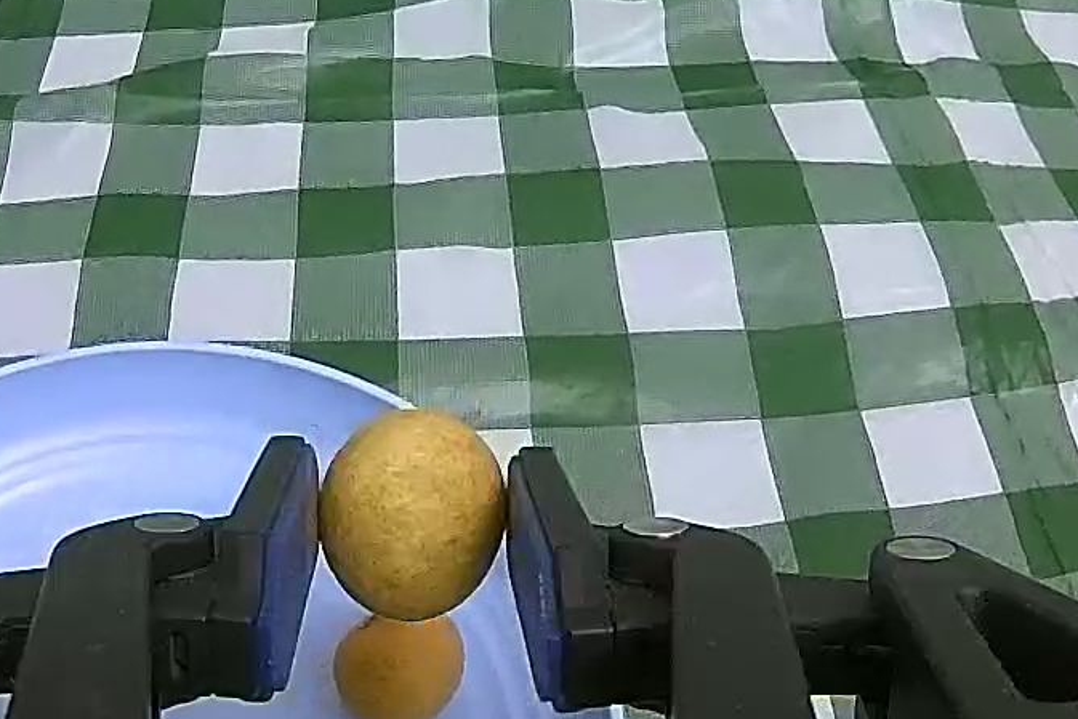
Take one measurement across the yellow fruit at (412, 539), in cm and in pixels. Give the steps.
True size ~ 2.4 cm
Edges: (412, 410), (412, 620)
Apparent size = 620 - 410 = 210 px
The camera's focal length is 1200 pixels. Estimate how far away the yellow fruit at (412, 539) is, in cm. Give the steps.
Distance from the camera = focal length * true size / apparent size = 1200 * 2.4 / 210 = 13.7 cm
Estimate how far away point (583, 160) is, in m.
0.36
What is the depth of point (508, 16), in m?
0.41
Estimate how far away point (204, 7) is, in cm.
42.5
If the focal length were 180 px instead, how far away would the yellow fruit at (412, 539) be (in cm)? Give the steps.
Distance from the camera = focal length * true size / apparent size = 180 * 2.4 / 210 = 2.1 cm
